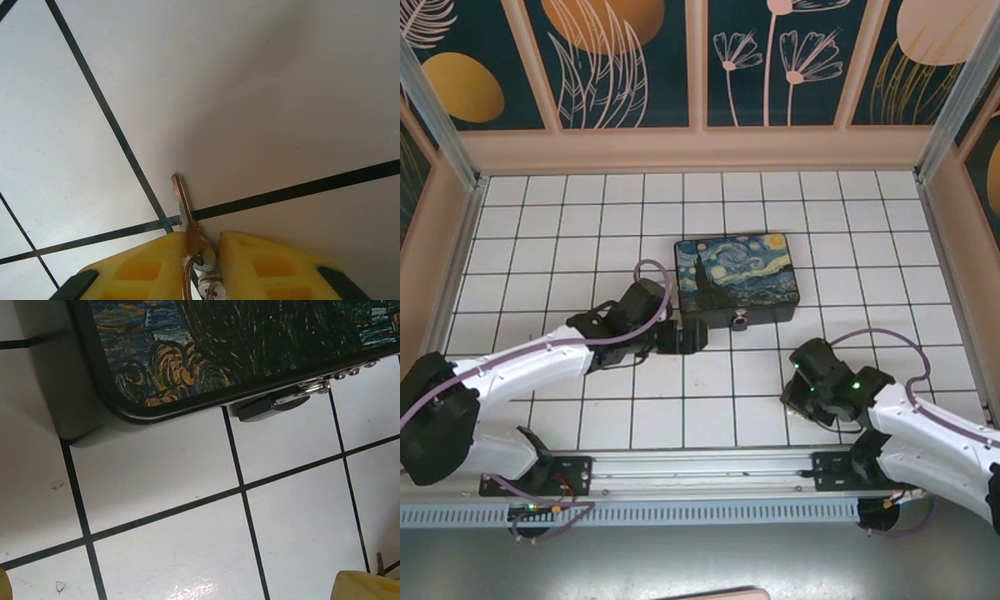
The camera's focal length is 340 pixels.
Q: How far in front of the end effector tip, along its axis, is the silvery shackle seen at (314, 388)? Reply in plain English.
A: The approach-axis offset between the TCP and the silvery shackle seen at (314, 388) is 9.8cm.
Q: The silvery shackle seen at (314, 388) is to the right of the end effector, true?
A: yes
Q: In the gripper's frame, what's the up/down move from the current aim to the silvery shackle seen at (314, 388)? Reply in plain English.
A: Looking through the wrist camera, the vertical separation between the gripper's forward line and the silvery shackle seen at (314, 388) is 3.1cm up.
